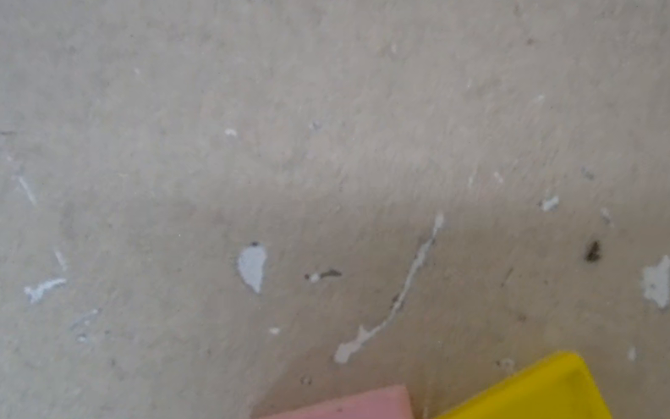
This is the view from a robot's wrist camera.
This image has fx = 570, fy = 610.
1. I need to know if point x=432, y=350 is closer than 24 centimeters to the camera. True or false?
true
2. need distance point x=38, y=35 to point x=185, y=389
(in centimetres)
Close to 6.6 centimeters.
3. What's the z-distance of point x=185, y=389 from the camera? (in centimetres)
The depth is 10.5 centimeters.
4. Point x=434, y=218 to point x=44, y=137, how far? (in centimetres)
My estimate is 7.1 centimeters.
5. How far does point x=249, y=327 sit from point x=179, y=175? (in centimetres)
About 2.8 centimeters, straight-line.
